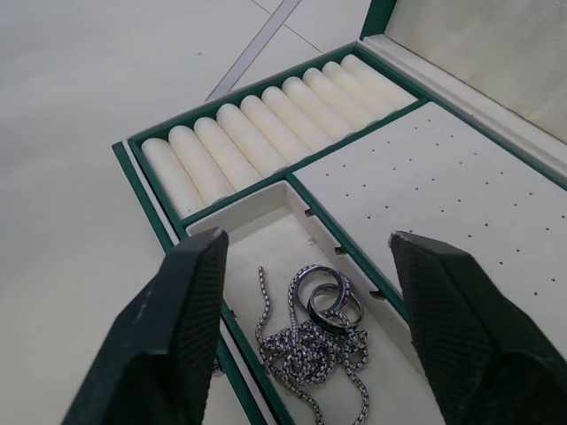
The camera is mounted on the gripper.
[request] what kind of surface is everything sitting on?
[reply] it's on a plain, pale grey-white surface.
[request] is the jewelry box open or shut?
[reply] it's open, with the compartments inside showing.
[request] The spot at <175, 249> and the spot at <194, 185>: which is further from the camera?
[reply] The spot at <194, 185>.
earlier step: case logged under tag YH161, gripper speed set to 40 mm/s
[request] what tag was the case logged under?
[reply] it was logged under tag YH161.
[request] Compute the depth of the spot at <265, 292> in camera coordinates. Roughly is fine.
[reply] 14 cm.
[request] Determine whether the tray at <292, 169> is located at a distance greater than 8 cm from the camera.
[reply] Yes.
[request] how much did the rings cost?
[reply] i can't tell what they cost from a photo.
